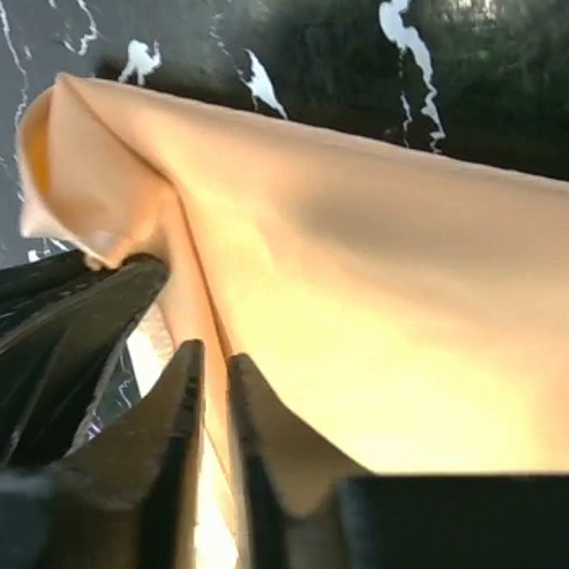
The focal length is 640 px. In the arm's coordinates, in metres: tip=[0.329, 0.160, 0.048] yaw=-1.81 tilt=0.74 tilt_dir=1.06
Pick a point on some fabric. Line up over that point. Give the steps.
Fabric: pixel (456, 316)
Where the gripper would land: (299, 288)
Gap right in the image ≈ 0.041 m
Gap up in the image ≈ 0.013 m, ignoring height (the point only appears below the landing spot because of the viewpoint)
Image right, in the arm's axes = (cos(yaw), sin(yaw)) = (cos(-1.81), sin(-1.81)) = (-0.237, -0.972)
Image up, in the arm's axes = (-sin(yaw), cos(yaw)) = (0.972, -0.237)
Move = gap right × image right + gap up × image up = 0.041 × (-0.237, -0.972) + 0.013 × (0.972, -0.237) = (0.003, -0.043) m
Target = tip + move = (0.329, 0.160) + (0.003, -0.043) = (0.332, 0.117) m
Distance to move = √(0.003² + (-0.043)²) = 0.043 m
Lined up before the move (within 0.02 m)? 0.043 ≥ 0.02, so no
